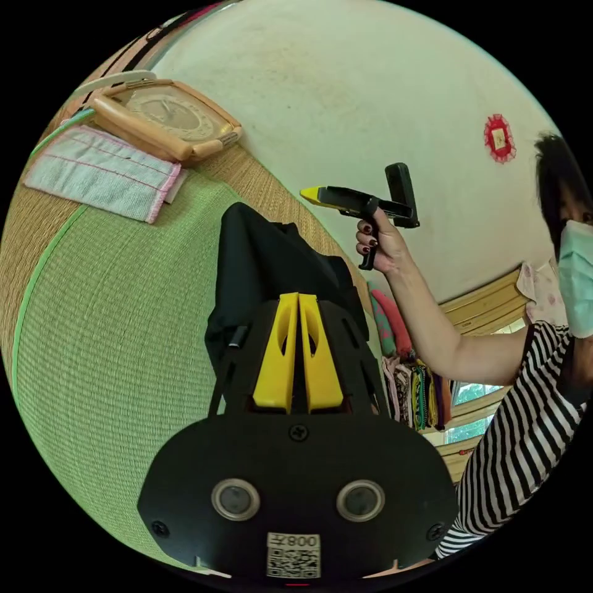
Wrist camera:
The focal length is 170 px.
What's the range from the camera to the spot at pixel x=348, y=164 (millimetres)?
556
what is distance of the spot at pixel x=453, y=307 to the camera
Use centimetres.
136.4
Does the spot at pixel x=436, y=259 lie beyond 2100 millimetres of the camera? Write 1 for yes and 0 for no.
0
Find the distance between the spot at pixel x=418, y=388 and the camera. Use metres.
0.746
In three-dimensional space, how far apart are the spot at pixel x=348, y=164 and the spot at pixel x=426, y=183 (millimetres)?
399
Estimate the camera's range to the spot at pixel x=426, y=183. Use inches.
22.3
